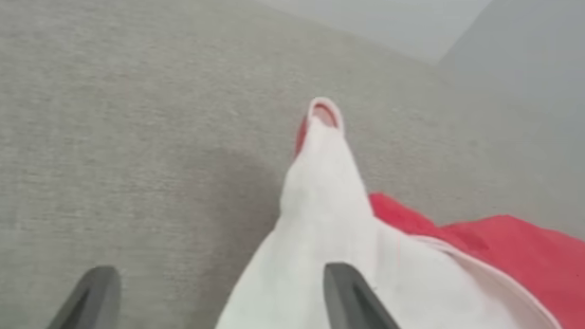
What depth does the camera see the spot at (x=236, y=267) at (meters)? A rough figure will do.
0.20 m

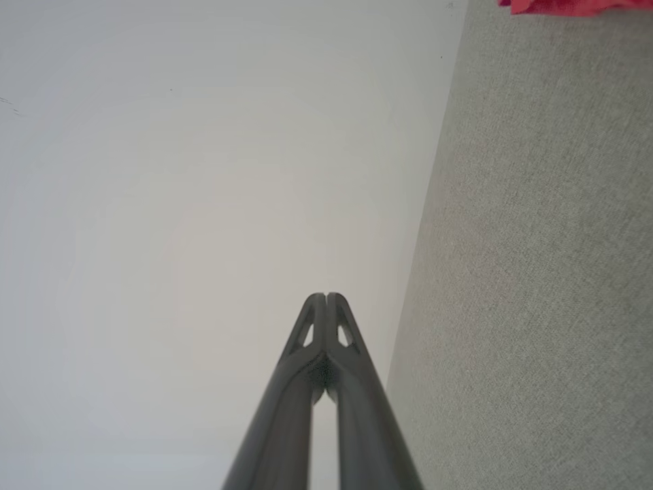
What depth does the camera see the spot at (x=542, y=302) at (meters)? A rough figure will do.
0.18 m

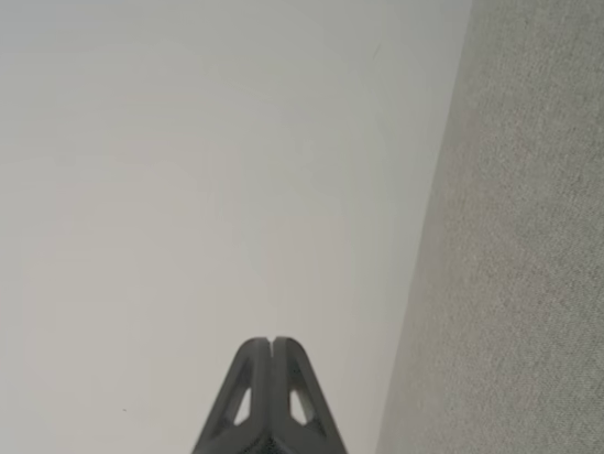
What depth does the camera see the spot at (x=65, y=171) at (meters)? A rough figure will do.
0.58 m

